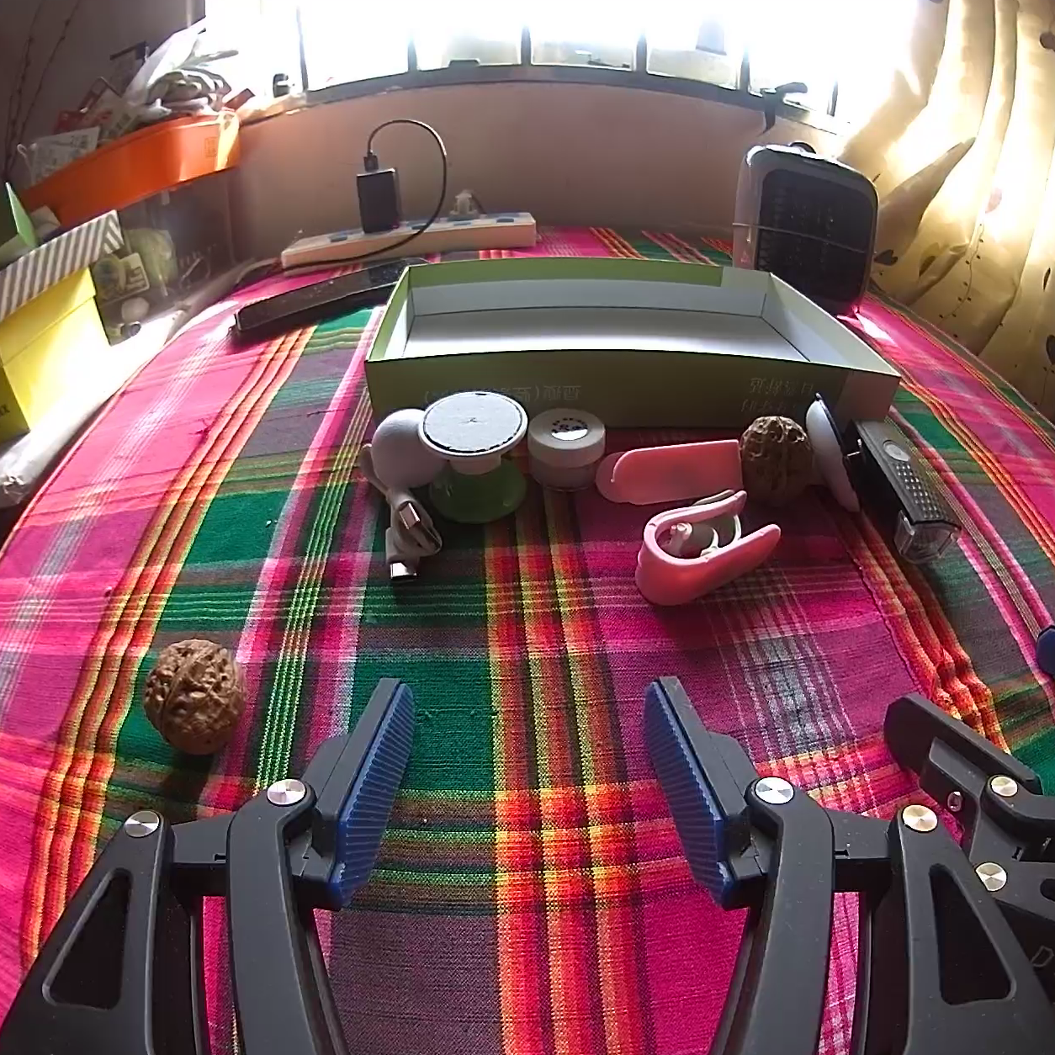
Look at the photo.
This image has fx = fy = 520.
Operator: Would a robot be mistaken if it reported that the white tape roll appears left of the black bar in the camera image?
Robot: yes
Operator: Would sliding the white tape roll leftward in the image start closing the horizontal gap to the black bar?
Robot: yes
